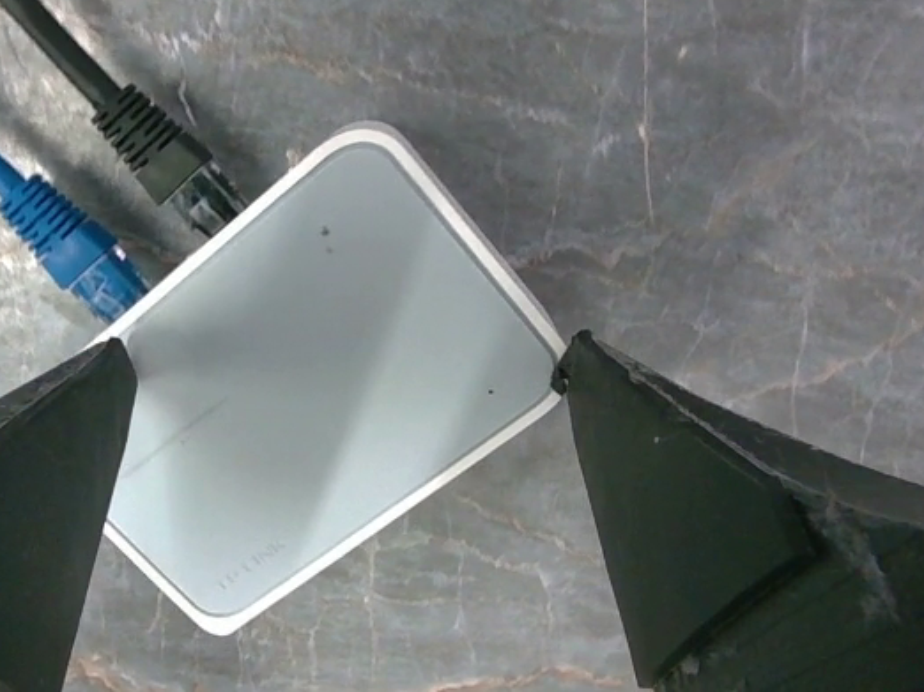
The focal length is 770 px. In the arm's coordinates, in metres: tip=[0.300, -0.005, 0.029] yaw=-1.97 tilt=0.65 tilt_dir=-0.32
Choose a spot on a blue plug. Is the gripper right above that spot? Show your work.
Blue plug: at (73, 255)
Spot straight below the gripper: (347, 355)
Gap right in the image ≈ -0.056 m
Gap up in the image ≈ 0.018 m
Image right, in the arm's axes = (cos(yaw), sin(yaw)) = (cos(-1.97), sin(-1.97)) = (-0.389, -0.921)
Image up, in the arm's axes = (-sin(yaw), cos(yaw)) = (0.921, -0.389)
Move = gap right · image right + gap up · image up = -0.056 · (-0.389, -0.921) + 0.018 · (0.921, -0.389) = (0.038, 0.045) m
New position = tip + move = (0.300, -0.005) + (0.038, 0.045) = (0.338, 0.040) m
Length of the move = √(0.038² + 0.045²) = 0.059 m
Lined up (within 0.02 m)? 0.059 ≥ 0.02, so no
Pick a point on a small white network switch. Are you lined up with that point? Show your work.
Small white network switch: at (317, 446)
Spot straight below the gripper: (347, 355)
Gap right in the image ≈ -0.006 m
Gap up in the image ≈ -0.020 m
Image right, in the arm's axes = (cos(yaw), sin(yaw)) = (cos(-1.97), sin(-1.97)) = (-0.389, -0.921)
Image up, in the arm's axes = (-sin(yaw), cos(yaw)) = (0.921, -0.389)
Move = gap right · image right + gap up · image up = -0.006 · (-0.389, -0.921) + (-0.020) · (0.921, -0.389) = (-0.016, 0.013) m
New position = tip + move = (0.300, -0.005) + (-0.016, 0.013) = (0.284, 0.008) m
Length of the move = √((-0.016)² + 0.013²) = 0.021 m
Lined up (within 0.02 m)? 0.021 ≥ 0.02, so no
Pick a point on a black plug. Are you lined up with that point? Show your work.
Black plug: at (161, 160)
Spot straight below the gripper: (347, 355)
Gap right in the image ≈ -0.037 m
Gap up in the image ≈ 0.036 m
Image right, in the arm's axes = (cos(yaw), sin(yaw)) = (cos(-1.97), sin(-1.97)) = (-0.389, -0.921)
Image up, in the arm's axes = (-sin(yaw), cos(yaw)) = (0.921, -0.389)
Move = gap right · image right + gap up · image up = -0.037 · (-0.389, -0.921) + 0.036 · (0.921, -0.389) = (0.048, 0.020) m
New position = tip + move = (0.300, -0.005) + (0.048, 0.020) = (0.348, 0.015) m
Length of the move = √(0.048² + 0.020²) = 0.052 m
Lined up (within 0.02 m)? 0.052 ≥ 0.02, so no
